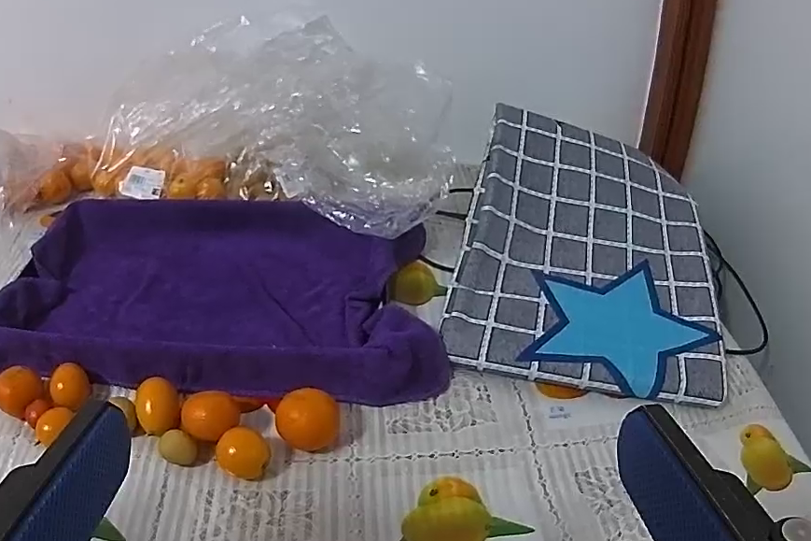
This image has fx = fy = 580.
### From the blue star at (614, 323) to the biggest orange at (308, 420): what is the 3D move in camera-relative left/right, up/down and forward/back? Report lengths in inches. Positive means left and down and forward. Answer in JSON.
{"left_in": 9.4, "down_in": 1.8, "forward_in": -3.4}

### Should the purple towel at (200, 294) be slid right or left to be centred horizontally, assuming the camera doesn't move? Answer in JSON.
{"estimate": "right"}

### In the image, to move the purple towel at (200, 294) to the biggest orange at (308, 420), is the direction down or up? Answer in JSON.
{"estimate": "down"}

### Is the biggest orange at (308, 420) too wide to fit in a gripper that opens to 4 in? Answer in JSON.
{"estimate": false}

